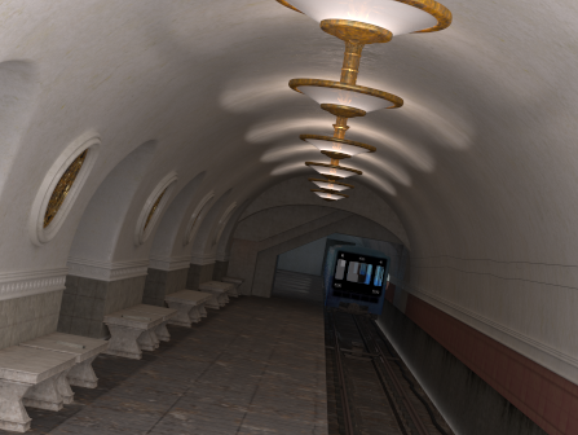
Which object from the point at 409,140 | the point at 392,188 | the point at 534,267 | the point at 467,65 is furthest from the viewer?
the point at 392,188

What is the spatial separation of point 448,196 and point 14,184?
38.0 feet

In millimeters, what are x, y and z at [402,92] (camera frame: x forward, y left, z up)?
(14020, -1394, 1526)

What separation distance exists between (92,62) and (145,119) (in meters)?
3.41

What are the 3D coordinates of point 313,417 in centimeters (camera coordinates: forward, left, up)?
(1295, -28, -226)

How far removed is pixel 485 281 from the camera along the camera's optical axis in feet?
61.7

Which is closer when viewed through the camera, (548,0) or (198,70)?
(548,0)

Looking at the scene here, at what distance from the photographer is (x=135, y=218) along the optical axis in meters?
16.3

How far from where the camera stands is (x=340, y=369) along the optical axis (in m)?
26.2

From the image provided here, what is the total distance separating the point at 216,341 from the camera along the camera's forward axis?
1979cm

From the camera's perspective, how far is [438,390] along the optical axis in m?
23.9

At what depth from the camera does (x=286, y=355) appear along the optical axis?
63.5 feet

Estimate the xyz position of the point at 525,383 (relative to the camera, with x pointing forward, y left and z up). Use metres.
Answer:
(14.41, -3.01, -2.11)

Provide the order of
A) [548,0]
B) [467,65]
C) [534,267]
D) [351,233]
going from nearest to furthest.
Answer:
1. [548,0]
2. [467,65]
3. [534,267]
4. [351,233]

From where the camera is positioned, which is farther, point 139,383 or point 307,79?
point 139,383

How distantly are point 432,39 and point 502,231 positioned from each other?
20.6ft

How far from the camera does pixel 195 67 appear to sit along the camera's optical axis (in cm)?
1172

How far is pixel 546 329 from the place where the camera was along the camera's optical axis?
13613 mm

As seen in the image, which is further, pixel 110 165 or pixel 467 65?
pixel 110 165

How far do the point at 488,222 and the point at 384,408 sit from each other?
7.39m

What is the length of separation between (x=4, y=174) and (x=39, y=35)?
1925mm

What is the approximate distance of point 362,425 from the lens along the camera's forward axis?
811 inches

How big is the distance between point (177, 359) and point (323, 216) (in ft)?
64.3
